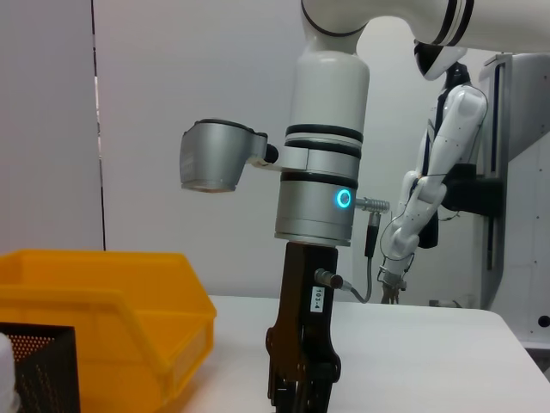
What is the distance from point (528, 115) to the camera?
1873 millimetres

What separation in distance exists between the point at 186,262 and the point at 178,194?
314 mm

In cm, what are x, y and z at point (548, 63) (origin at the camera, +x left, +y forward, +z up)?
(-97.7, 184.9, 51.0)

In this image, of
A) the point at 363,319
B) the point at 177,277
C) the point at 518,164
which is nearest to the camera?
the point at 177,277

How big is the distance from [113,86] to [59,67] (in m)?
0.100

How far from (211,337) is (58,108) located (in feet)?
1.358

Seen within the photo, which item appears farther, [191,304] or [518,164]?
[518,164]

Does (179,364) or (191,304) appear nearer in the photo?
(179,364)

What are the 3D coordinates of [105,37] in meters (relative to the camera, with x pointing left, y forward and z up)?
(0.254, 0.818, 0.266)

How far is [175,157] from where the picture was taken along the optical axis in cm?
82.4

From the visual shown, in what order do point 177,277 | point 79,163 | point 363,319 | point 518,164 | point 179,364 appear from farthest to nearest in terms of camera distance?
1. point 518,164
2. point 79,163
3. point 363,319
4. point 177,277
5. point 179,364

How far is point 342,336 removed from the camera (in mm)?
636

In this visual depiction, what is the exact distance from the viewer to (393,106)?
2.450 meters

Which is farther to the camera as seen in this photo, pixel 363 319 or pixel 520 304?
pixel 520 304

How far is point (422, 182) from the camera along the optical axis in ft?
6.139

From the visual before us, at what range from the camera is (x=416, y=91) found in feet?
7.942

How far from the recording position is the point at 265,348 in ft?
1.977

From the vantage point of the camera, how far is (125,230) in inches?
33.75

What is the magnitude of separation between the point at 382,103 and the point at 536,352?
1228 millimetres

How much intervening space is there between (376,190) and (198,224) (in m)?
1.808

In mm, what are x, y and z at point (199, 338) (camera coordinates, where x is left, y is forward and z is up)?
(66, 501, -124)

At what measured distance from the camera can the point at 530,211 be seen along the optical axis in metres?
1.906

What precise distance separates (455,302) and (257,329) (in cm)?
197.5
